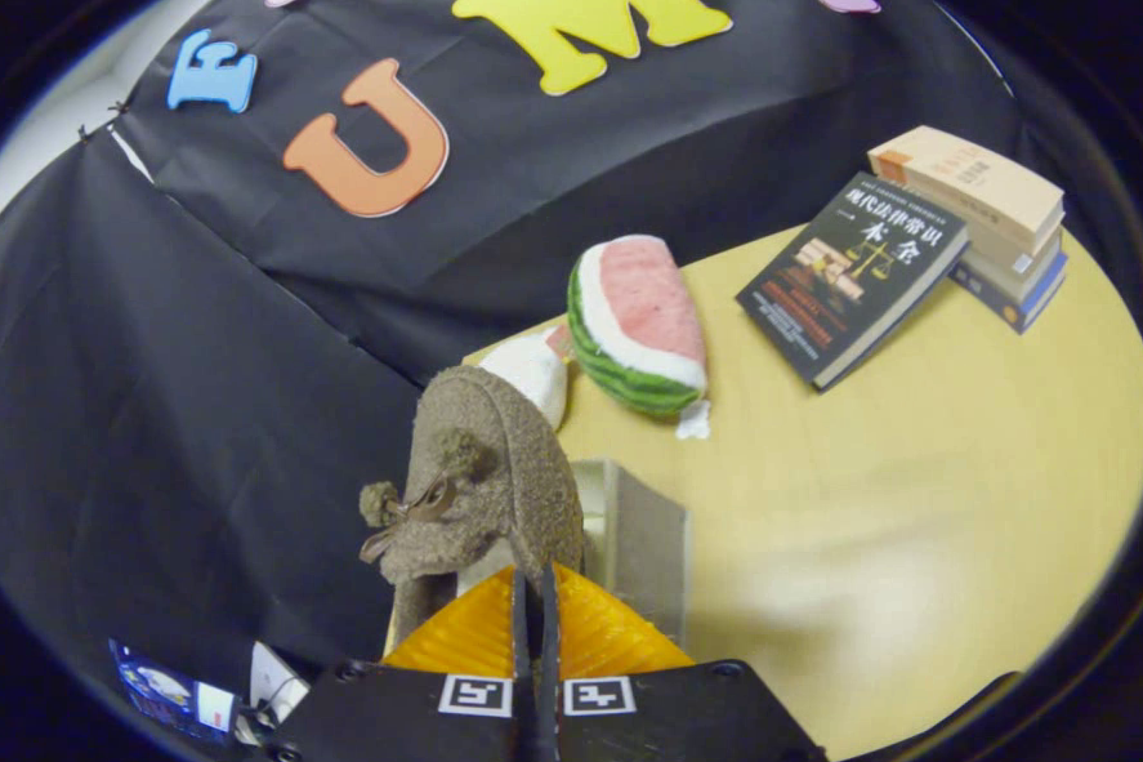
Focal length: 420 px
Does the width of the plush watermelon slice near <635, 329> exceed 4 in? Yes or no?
yes
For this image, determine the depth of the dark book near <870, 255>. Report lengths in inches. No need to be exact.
13 in
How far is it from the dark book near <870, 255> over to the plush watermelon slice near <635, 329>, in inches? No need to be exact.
11 in
